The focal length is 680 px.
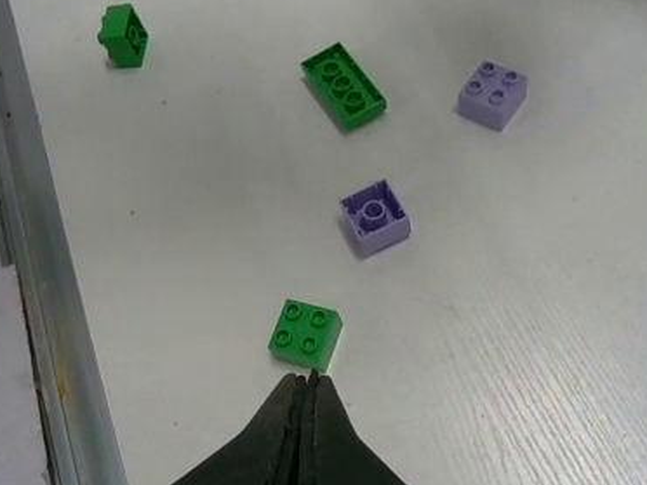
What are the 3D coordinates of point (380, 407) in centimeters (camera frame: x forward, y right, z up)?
(36.7, 3.1, -9.1)

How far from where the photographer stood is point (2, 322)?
0.437m

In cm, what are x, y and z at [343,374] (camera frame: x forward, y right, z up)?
(38.0, 1.1, -7.5)

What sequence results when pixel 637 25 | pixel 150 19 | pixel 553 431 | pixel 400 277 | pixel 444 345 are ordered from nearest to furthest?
pixel 553 431 < pixel 444 345 < pixel 400 277 < pixel 637 25 < pixel 150 19

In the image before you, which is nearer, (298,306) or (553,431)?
(553,431)

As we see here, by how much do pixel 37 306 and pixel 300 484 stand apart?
1.327ft

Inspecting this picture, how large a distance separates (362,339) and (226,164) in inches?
6.34

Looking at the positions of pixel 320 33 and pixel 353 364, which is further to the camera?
pixel 320 33

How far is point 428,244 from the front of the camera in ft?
1.346

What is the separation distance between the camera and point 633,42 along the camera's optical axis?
453 mm

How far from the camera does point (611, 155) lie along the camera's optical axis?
41.6 cm

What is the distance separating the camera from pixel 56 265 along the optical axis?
1.513ft

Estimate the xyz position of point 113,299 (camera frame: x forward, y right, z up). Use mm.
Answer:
(434, -133, -37)

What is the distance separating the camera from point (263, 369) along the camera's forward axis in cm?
39.1

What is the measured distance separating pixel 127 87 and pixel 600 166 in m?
0.339

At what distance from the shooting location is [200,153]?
478mm

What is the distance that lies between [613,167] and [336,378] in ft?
0.685

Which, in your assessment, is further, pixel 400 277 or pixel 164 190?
pixel 164 190

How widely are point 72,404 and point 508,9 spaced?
0.390m

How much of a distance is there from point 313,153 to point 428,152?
0.247 feet

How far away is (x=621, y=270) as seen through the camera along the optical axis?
1.242 ft

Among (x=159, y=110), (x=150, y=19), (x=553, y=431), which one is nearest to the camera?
(x=553, y=431)

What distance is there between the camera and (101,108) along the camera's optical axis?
20.40 inches
